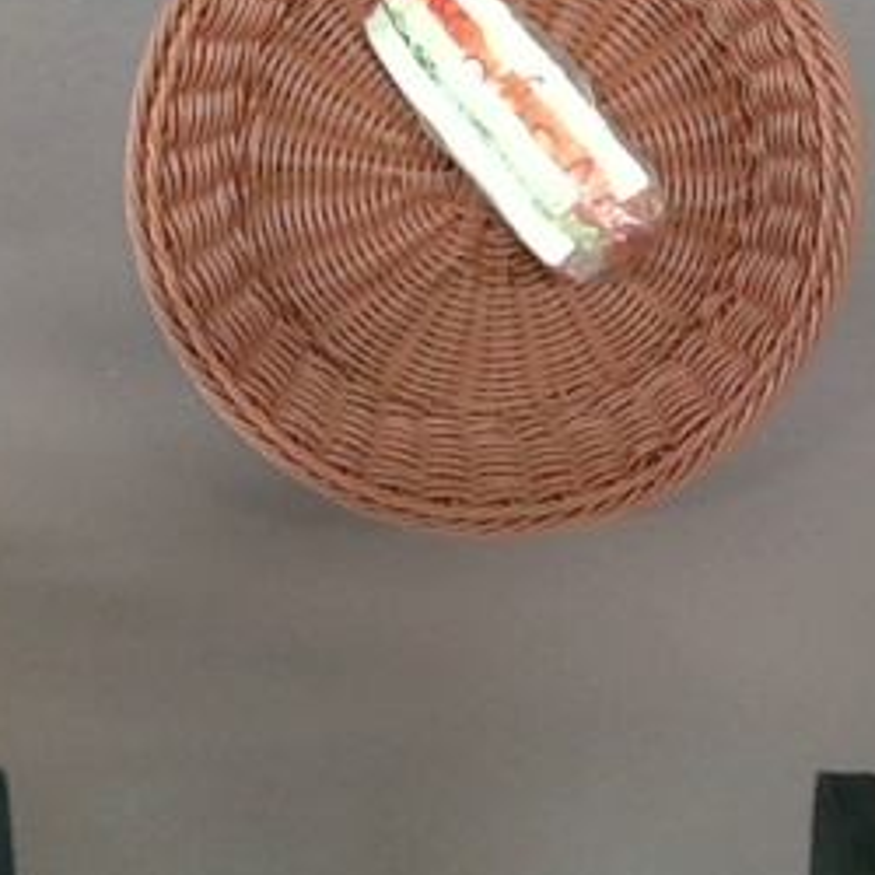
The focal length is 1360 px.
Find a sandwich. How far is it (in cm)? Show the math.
Pixel: (509, 106)
Opposite edges: (454, 155), (564, 63)
Size in pixels = √((564 - 454)² + (155 - 63)²) = 143 px
Actual size ≈ 5.2 cm
Distance = focal length · actual size / size in pixels = 1360 · 5.2 / 143 = 49.5 cm
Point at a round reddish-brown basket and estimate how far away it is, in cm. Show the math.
Pixel: (274, 306)
Opposite edges: (127, 166), (859, 166)
Size in pixels = 859 - 127 = 732 px
Actual size ≈ 29.1 cm
Distance = focal length · actual size / size in pixels = 1360 · 29.1 / 732 = 54.1 cm
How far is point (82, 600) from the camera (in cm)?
64.2
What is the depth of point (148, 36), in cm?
52.5
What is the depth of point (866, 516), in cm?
64.3
